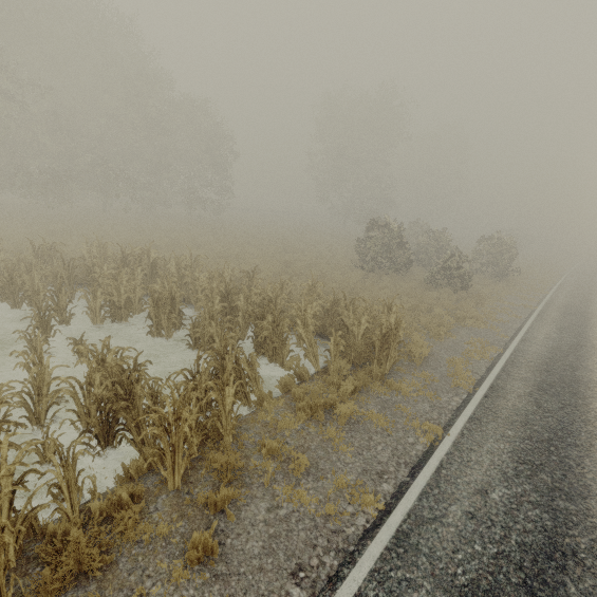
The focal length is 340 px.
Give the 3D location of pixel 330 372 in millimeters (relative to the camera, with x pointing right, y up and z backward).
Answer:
(844, -1981, -8971)

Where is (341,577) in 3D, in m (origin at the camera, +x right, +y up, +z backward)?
(0.55, -3.52, -4.19)

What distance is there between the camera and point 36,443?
157 inches

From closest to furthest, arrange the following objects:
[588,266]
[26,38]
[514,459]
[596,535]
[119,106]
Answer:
[596,535]
[514,459]
[26,38]
[119,106]
[588,266]

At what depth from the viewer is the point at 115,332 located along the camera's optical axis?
438 inches

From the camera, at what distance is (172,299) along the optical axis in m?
10.8

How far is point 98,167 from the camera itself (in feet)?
96.2

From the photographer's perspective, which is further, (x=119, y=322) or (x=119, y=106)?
(x=119, y=106)

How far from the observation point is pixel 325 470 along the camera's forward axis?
19.6 feet

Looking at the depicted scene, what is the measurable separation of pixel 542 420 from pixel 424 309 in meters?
8.65

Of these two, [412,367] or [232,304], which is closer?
[412,367]

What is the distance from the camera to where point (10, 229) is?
64.1ft

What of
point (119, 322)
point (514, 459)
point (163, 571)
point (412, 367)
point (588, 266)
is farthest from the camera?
point (588, 266)

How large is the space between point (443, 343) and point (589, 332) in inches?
330

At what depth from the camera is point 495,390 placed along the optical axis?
925 centimetres

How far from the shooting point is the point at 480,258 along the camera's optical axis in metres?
26.3

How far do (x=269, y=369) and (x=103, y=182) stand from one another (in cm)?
2567

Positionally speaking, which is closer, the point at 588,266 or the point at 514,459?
the point at 514,459

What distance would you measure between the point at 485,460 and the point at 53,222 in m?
28.2

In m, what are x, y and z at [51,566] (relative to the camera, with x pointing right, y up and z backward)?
(-2.71, -2.94, -3.63)

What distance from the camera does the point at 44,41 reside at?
23.0 meters
